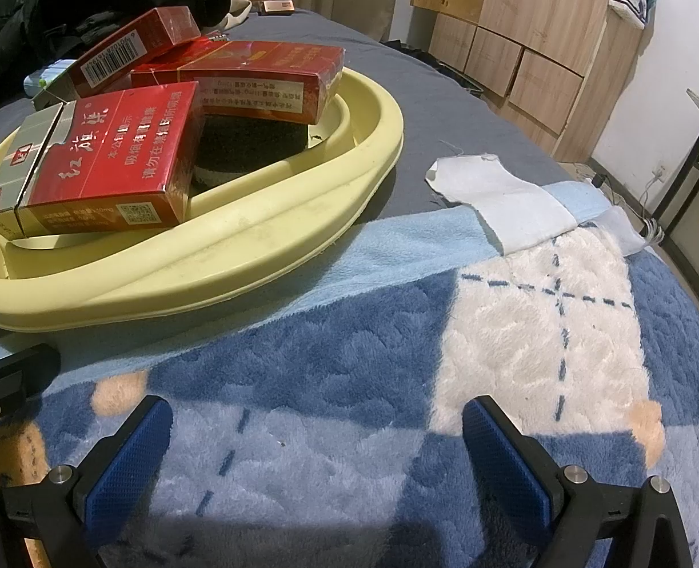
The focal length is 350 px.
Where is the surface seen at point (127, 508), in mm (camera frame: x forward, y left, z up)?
(62, 55, -56)

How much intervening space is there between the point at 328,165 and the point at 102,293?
0.094 m

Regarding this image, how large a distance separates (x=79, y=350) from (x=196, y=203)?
76 mm

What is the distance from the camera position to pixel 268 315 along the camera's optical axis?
4.77 inches

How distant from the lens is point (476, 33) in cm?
147.2

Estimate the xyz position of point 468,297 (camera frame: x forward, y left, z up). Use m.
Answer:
(0.133, -0.047, -0.005)

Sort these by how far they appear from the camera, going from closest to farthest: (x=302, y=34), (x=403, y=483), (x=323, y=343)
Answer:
1. (x=403, y=483)
2. (x=323, y=343)
3. (x=302, y=34)

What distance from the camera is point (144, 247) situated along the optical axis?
9.8cm

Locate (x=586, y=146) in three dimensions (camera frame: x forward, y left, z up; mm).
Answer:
(1417, -1238, 721)

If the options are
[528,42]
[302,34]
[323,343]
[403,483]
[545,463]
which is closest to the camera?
[545,463]

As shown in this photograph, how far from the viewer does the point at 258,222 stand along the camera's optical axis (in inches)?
4.35

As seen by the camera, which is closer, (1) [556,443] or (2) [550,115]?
(1) [556,443]

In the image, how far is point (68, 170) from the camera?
89 mm

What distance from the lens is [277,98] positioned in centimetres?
12.5

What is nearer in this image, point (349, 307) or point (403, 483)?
point (403, 483)

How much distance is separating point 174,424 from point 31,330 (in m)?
0.068

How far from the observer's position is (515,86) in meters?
1.410

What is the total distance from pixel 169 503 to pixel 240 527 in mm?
23

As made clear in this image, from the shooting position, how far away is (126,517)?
0.198 feet

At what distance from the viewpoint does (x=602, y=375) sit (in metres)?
0.117

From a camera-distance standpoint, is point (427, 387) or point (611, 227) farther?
point (611, 227)

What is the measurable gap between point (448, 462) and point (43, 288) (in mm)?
146

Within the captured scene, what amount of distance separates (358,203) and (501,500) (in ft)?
0.361
